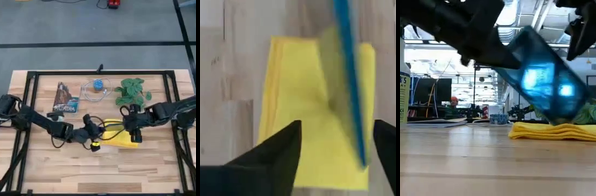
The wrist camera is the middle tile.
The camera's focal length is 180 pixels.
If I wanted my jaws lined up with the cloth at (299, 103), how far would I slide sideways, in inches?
left by 1.7 inches
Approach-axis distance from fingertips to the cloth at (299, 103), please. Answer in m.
0.129 meters
